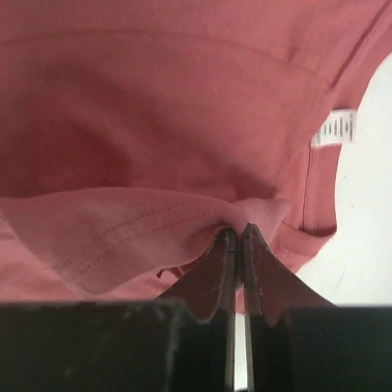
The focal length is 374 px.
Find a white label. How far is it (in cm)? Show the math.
Pixel: (334, 129)
Edges: (334, 110), (334, 144)
Size in the image = 144 - 110 = 34 px
Actual size ~ 2.5 cm
Depth = focal length * actual size / size in the image = 374 * 2.5 / 34 = 27.5 cm
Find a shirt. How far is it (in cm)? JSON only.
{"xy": [126, 95], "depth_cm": 21.3}
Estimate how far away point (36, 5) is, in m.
0.175
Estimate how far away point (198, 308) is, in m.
0.071
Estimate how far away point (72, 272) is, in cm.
14.8
